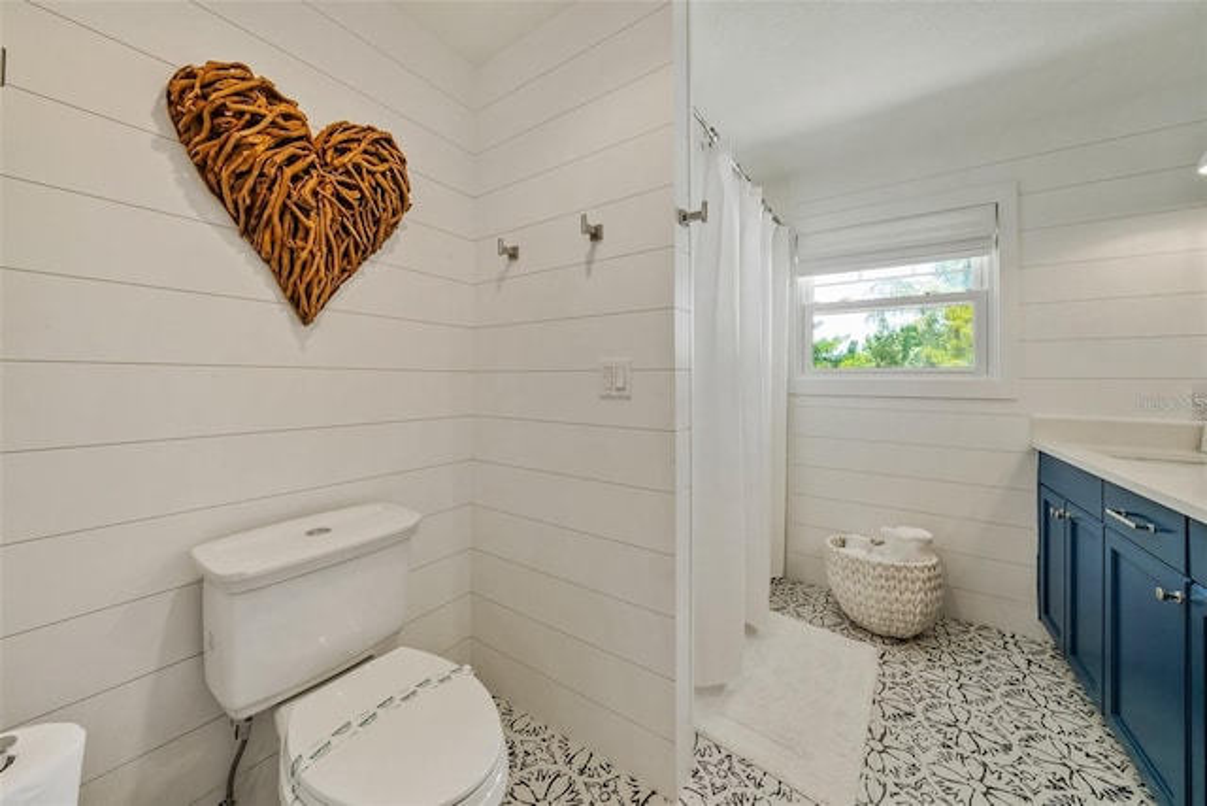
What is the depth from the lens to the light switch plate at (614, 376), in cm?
134.4
